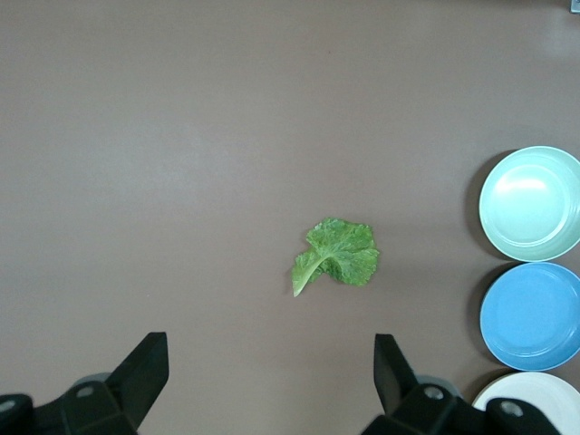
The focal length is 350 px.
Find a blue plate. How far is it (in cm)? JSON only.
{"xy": [530, 308], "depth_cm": 62.9}
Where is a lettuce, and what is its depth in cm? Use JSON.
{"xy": [343, 253], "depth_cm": 60.3}
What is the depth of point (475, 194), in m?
0.619
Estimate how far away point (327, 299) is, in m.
0.632
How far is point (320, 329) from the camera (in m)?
0.636
